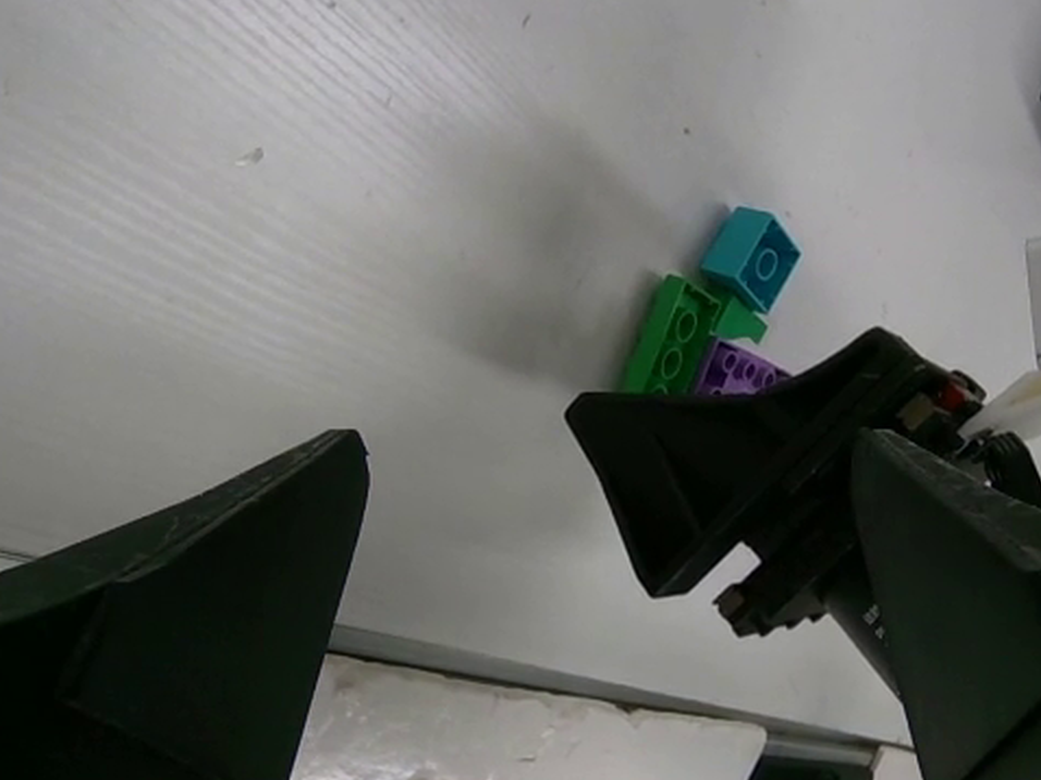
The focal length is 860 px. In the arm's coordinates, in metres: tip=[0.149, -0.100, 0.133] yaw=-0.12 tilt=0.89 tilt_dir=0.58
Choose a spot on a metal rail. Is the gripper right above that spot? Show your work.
Metal rail: at (480, 659)
Going straight down, the gripper lands at: (293, 292)
Gap right in the image ~ 0.053 m
Gap up in the image ~ -0.164 m
Image right, in the arm's axes = (cos(yaw), sin(yaw)) = (cos(-0.12), sin(-0.12)) = (0.993, -0.120)
Image up, in the arm's axes = (-sin(yaw), cos(yaw)) = (0.120, 0.993)
Move = gap right * image right + gap up * image up = 0.053 * (0.993, -0.120) + (-0.164) * (0.120, 0.993) = (0.033, -0.169) m
Goal = tip + move = (0.149, -0.100) + (0.033, -0.169) = (0.182, -0.269) m
Distance to move = sqrt(0.033**2 + (-0.169)**2) = 0.172 m
Lined up (within 0.02 m)? 0.172 >= 0.02, so no
